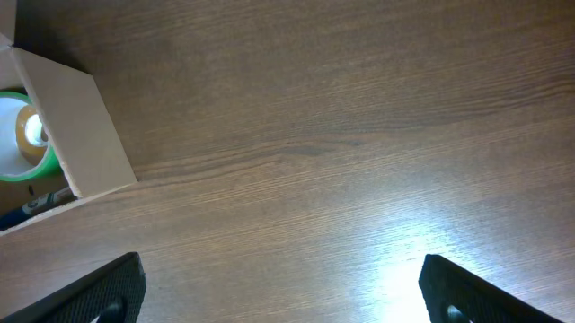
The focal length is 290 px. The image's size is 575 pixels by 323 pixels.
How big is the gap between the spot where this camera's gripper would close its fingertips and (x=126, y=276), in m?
0.05

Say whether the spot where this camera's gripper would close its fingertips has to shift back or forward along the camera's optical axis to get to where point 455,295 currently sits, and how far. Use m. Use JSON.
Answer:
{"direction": "back", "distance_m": 0.018}

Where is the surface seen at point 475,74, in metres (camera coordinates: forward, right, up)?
(0.345, 0.228, 0.102)

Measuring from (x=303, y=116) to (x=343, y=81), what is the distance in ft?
0.21

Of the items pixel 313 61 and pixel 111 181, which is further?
pixel 313 61

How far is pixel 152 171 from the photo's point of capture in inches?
13.59

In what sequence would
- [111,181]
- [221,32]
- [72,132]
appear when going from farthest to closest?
[221,32], [111,181], [72,132]

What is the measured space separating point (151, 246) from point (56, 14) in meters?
0.29

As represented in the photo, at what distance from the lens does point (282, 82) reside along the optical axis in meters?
0.34

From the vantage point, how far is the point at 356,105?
1.132 ft

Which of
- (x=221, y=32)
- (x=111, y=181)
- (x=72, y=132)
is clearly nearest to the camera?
(x=72, y=132)

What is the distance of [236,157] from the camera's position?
34.6 centimetres

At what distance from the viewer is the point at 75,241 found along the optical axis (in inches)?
13.72

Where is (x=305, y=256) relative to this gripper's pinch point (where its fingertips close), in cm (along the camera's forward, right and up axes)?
(25.9, 2.6, -8.1)

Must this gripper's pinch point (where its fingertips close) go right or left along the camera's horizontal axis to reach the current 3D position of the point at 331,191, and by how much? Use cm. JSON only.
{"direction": "right", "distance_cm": 5.6}

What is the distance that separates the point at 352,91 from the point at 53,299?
329 mm

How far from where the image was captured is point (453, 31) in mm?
342

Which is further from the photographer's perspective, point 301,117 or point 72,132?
point 301,117

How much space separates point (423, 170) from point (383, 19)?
0.607 feet

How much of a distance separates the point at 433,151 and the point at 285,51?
0.699 ft

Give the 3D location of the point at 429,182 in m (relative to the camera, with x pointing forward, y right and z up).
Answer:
(0.351, 0.174, -0.027)

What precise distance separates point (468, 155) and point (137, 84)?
404 millimetres

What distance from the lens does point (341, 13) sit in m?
0.34

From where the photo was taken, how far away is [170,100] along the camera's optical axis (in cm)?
34.1

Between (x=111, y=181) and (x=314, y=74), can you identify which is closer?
(x=111, y=181)

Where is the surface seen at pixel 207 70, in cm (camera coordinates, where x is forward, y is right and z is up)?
(34.0, -9.0, 10.5)

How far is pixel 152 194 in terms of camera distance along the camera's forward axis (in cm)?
34.7
